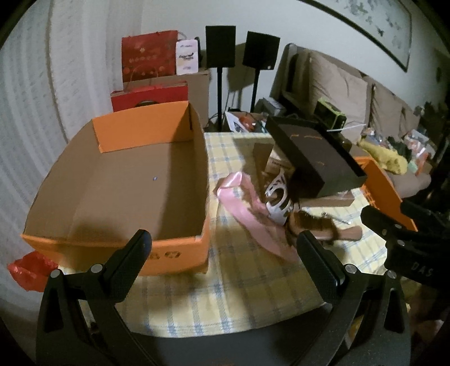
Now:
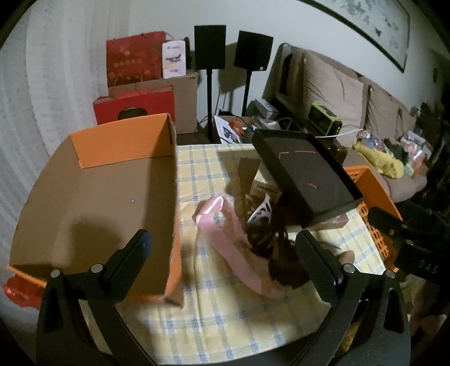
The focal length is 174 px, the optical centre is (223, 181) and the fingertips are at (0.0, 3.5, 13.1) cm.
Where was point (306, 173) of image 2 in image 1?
[316, 154]
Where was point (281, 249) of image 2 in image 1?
[296, 218]
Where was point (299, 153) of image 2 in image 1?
[308, 138]
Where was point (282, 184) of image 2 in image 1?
[295, 160]
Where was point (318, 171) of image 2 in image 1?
[326, 153]
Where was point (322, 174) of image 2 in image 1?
[329, 156]
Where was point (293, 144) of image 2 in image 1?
[303, 130]
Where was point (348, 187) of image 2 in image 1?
[353, 169]
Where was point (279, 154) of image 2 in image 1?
[290, 136]
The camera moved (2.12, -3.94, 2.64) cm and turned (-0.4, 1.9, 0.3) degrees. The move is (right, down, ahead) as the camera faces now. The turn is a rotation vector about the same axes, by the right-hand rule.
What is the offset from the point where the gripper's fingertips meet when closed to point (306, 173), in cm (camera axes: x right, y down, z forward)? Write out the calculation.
Same point in image 1: (316, 154)
Lens distortion: too large to triangulate
Estimated depth ≈ 25.2 cm
Right of the camera ≈ 13.1 cm
Down from the camera ≈ -1.2 cm
Offset = (right, down, depth) − fingertips = (13.1, -1.2, 25.2) − (0.0, 3.5, 13.1) = (13.1, -4.7, 12.1) cm
If I closed now, would that point be between the fingertips? no
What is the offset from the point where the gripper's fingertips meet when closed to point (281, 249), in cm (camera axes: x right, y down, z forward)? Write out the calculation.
Same point in image 1: (296, 218)
Lens distortion: too large to triangulate
Estimated depth ≈ 20.8 cm
Right of the camera ≈ 7.6 cm
Down from the camera ≈ 9.0 cm
Offset = (right, down, depth) − fingertips = (7.6, 9.0, 20.8) − (0.0, 3.5, 13.1) = (7.6, 5.5, 7.7) cm
If I closed now, would that point be between the fingertips? no
